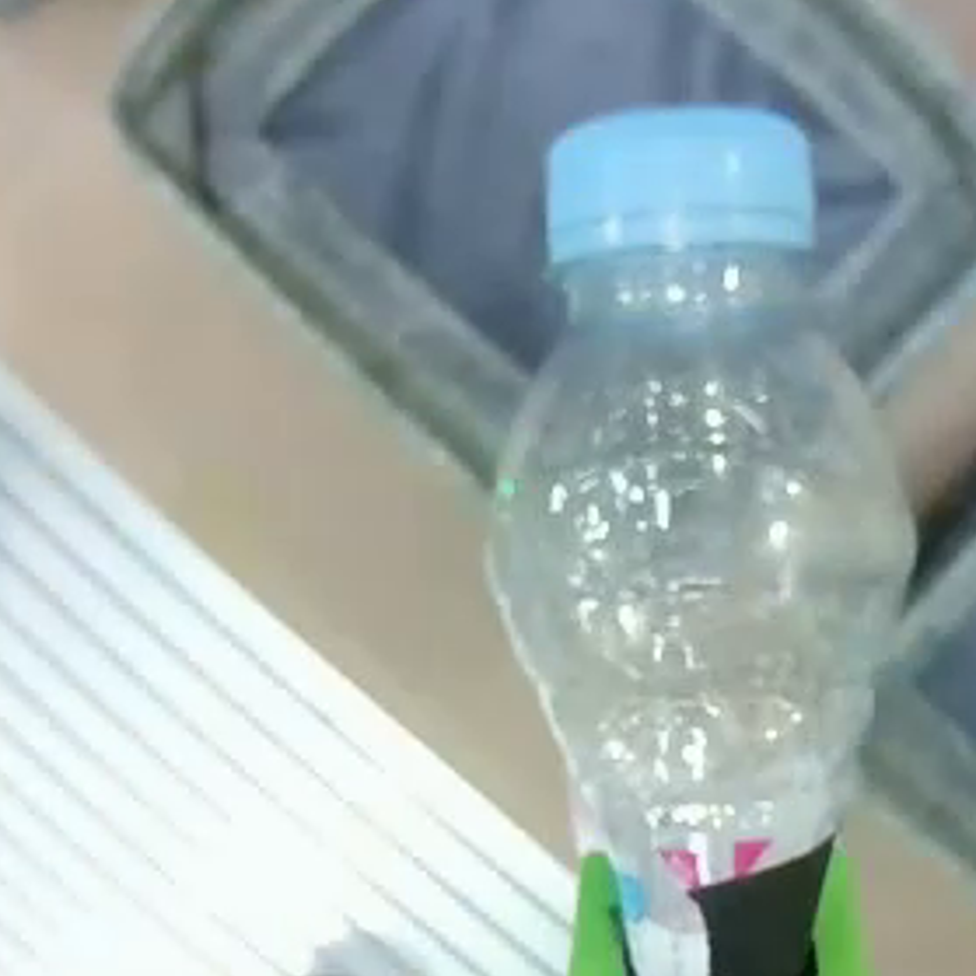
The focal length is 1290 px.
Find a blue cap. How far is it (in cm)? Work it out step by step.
Location: (687, 176)
Opposite edges: (552, 190), (810, 172)
Span in the image = √((810 - 552)² + (190 - 172)²) = 259 px
True span ≈ 2.9 cm
Distance from the camera = focal length × true span / span in the image = 1290 × 2.9 / 259 = 14.4 cm
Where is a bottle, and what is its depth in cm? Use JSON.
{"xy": [704, 540], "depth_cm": 13.1}
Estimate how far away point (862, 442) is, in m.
0.14
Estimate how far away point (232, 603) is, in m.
0.52
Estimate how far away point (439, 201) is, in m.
0.48
